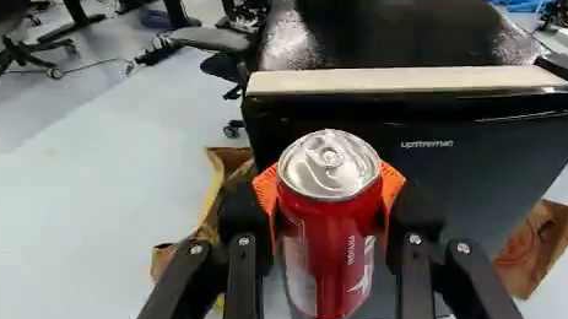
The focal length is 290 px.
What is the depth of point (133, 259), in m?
1.005
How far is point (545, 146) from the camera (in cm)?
40.6
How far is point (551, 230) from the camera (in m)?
0.835
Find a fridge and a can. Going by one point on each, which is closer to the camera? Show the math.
Fridge: pixel (444, 194), depth ≈ 45.5 cm
Can: pixel (326, 254), depth ≈ 15.1 cm
Compare the depths: 15.1 < 45.5
Closer: can
